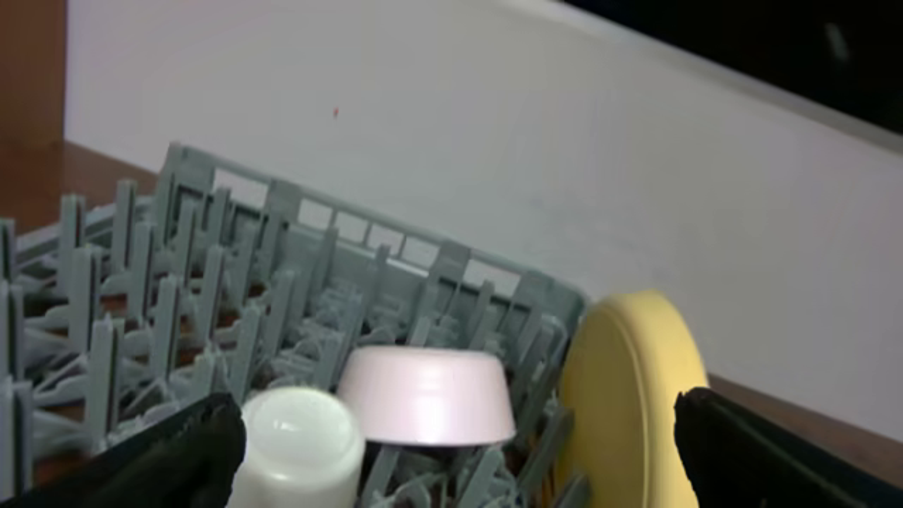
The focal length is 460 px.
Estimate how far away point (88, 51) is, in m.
0.588
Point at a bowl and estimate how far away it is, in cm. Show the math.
Position in the image: (425, 394)
Endpoints: (426, 349), (426, 445)
Span in the image = 445 - 349 = 96 px
Real span: about 5.1 cm
Depth = focal length * real span / span in the image = 460 * 5.1 / 96 = 24.4 cm
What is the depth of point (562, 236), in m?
0.615
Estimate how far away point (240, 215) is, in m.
0.491
